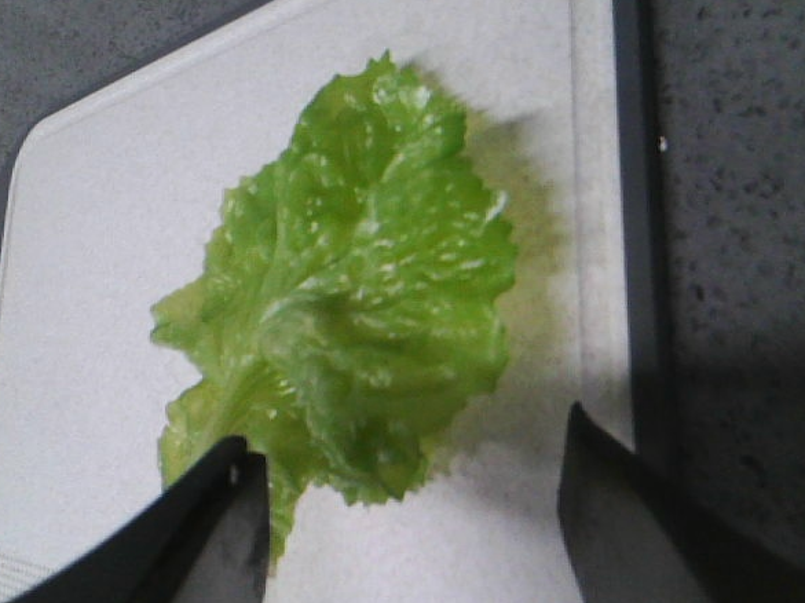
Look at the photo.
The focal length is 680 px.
Input: To place the lettuce at pixel x=340, y=328 at the cutting board at pixel x=120, y=179, would a person move it down or up in the picture? Answer in JSON.
Output: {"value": "up"}
Input: To bring the cutting board at pixel x=120, y=179 to the lettuce at pixel x=340, y=328, is the motion to the right or to the left in the image? Answer in JSON.
Output: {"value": "right"}
Input: Depth from the camera, the lettuce at pixel x=340, y=328 as reference: is the cutting board at pixel x=120, y=179 farther or closer? Answer in JSON.
Output: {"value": "farther"}
